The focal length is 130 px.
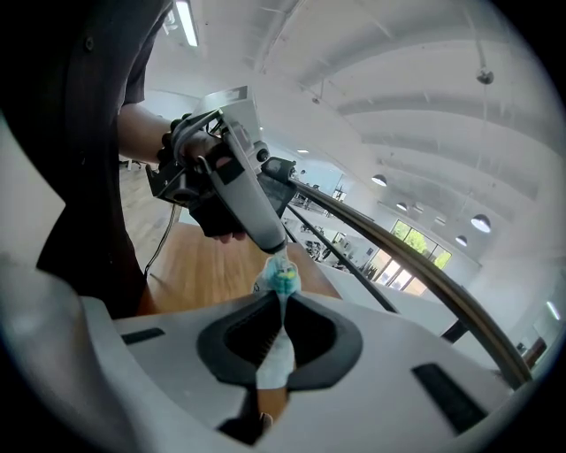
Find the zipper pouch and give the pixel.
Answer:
[276,354]

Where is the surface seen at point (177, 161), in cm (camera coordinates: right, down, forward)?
(-9.8, -5.7, 9.7)

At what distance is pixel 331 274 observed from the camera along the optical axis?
2.188 metres

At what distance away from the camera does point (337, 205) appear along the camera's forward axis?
0.719 m

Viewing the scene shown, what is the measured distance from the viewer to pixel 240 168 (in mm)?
91

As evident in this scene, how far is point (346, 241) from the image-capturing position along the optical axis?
289.82 inches

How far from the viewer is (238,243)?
0.504 metres

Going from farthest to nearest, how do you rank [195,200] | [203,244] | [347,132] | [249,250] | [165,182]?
[347,132] → [249,250] → [203,244] → [195,200] → [165,182]

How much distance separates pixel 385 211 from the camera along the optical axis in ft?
19.127

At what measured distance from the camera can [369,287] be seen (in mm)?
493

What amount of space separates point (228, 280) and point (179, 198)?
0.287 metres

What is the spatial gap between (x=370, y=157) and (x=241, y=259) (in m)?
6.359

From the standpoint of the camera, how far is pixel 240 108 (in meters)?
0.097

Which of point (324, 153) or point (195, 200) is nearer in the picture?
point (195, 200)

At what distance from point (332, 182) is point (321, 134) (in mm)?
2130

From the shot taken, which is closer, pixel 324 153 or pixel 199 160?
pixel 199 160

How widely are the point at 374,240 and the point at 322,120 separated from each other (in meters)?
4.725

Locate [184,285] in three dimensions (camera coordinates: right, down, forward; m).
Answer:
(-0.237, 0.151, 0.258)
